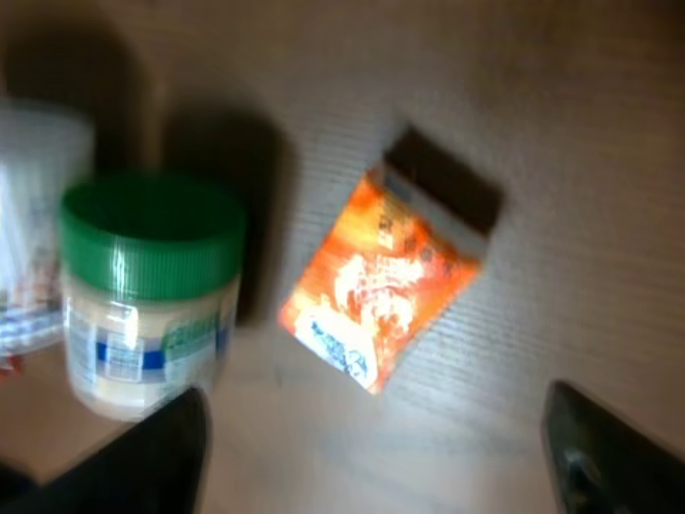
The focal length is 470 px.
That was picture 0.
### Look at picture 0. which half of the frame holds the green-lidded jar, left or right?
Left

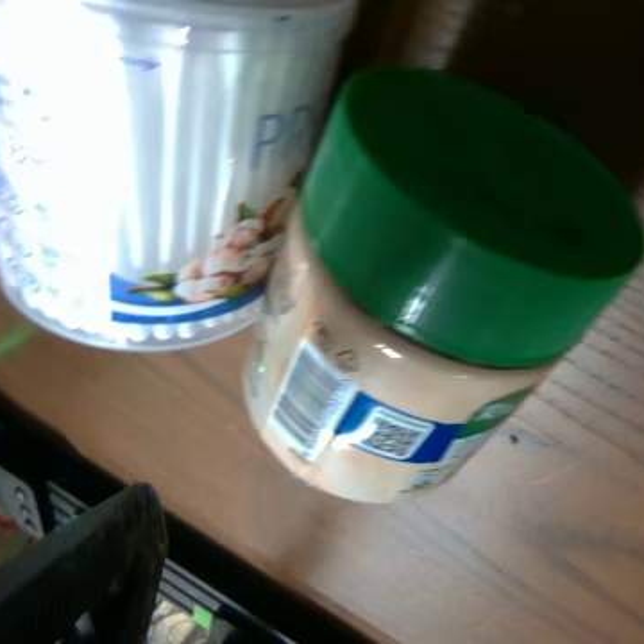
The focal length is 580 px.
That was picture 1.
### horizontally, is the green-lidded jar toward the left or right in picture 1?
Right

